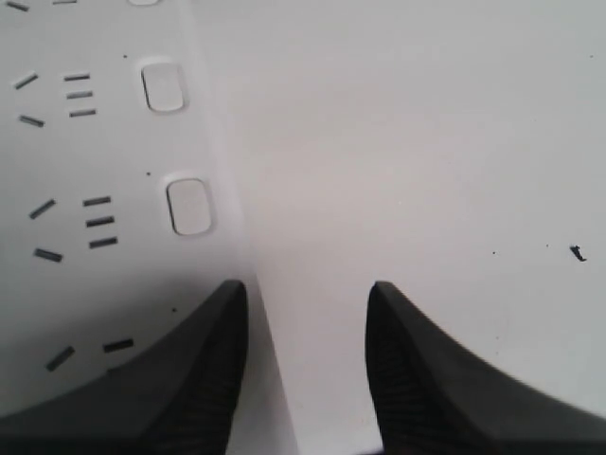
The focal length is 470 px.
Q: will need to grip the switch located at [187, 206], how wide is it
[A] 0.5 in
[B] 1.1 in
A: [A]
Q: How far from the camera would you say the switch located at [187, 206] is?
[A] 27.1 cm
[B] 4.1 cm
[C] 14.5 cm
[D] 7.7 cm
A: [C]
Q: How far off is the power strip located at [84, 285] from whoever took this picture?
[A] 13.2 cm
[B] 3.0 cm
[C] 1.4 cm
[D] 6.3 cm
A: [A]
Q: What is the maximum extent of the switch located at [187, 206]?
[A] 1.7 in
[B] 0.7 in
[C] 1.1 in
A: [B]
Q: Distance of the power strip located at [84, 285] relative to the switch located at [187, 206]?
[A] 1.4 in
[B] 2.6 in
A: [A]
